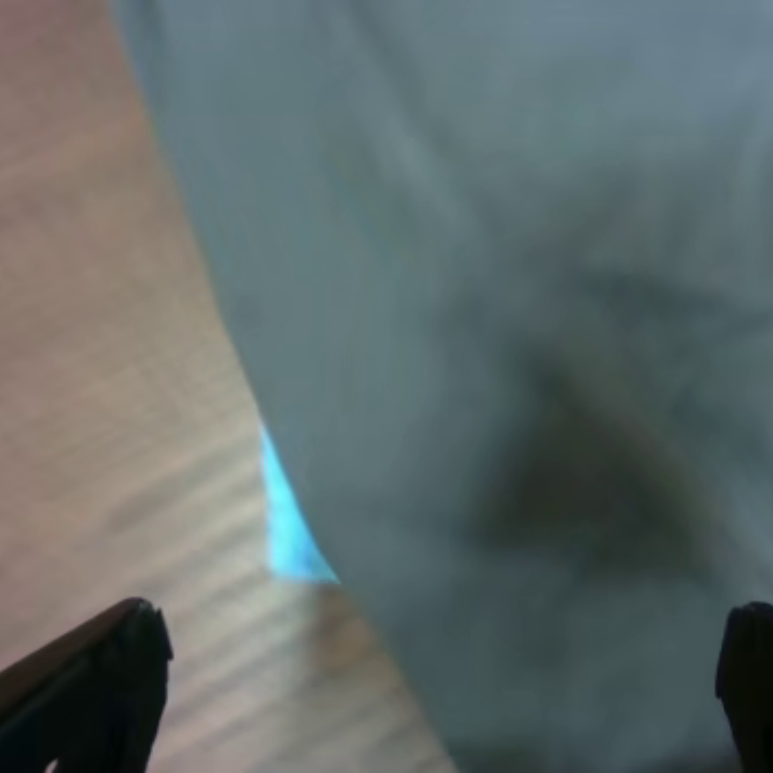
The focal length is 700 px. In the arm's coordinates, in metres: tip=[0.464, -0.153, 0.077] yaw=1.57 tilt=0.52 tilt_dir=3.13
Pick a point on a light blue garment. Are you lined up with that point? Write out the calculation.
Light blue garment: pixel (293, 550)
Spot straight below the gripper: (441, 552)
Gap right in the picture ≈ -0.038 m
Gap up in the picture ≈ -0.001 m
Picture right, in the arm's axes = (cos(yaw), sin(yaw)) = (cos(1.57), sin(1.57)) = (0.001, 1.000)
Picture up, in the arm's axes = (-sin(yaw), cos(yaw)) = (-1.000, 0.001)
Move = gap right · picture right + gap up · picture up = -0.038 · (0.001, 1.000) + (-0.001) · (-1.000, 0.001) = (0.001, -0.038) m
Target = tip + move = (0.464, -0.153) + (0.001, -0.038) = (0.465, -0.191) m
Distance to move = √(0.001² + (-0.038)²) = 0.038 m
Lined up (within 0.02 m)? 0.038 ≥ 0.02, so no
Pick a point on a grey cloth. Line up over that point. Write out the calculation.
Grey cloth: pixel (675, 260)
Spot straight below the gripper: (441, 552)
Gap right in the picture ≈ 0.060 m
Gap up in the picture ≈ 0.074 m
Picture right, in the arm's axes = (cos(yaw), sin(yaw)) = (cos(1.57), sin(1.57)) = (0.001, 1.000)
Picture up, in the arm's axes = (-sin(yaw), cos(yaw)) = (-1.000, 0.001)
Move = gap right · picture right + gap up · picture up = 0.060 · (0.001, 1.000) + 0.074 · (-1.000, 0.001) = (-0.074, 0.060) m
Target = tip + move = (0.464, -0.153) + (-0.074, 0.060) = (0.390, -0.093) m
Distance to move = √((-0.074)² + 0.060²) = 0.095 m
Lined up to begin with (within 0.02 m)? 0.095 ≥ 0.02, so no
